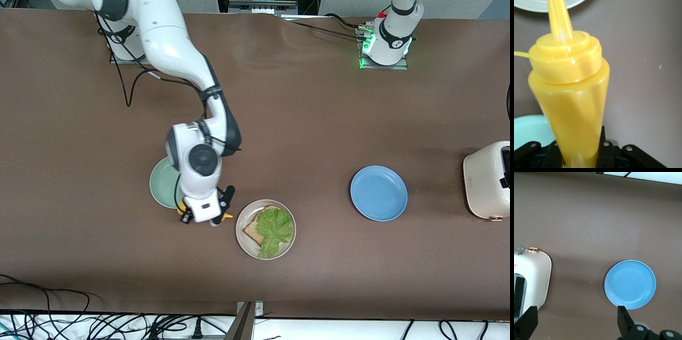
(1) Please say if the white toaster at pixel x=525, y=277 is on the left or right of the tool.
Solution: To reach the white toaster at pixel x=525, y=277, the hand has to go left.
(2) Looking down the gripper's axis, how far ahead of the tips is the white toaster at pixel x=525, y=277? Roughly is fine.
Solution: The forward distance from the fingertips along the tool axis to the white toaster at pixel x=525, y=277 is 0.21 m.
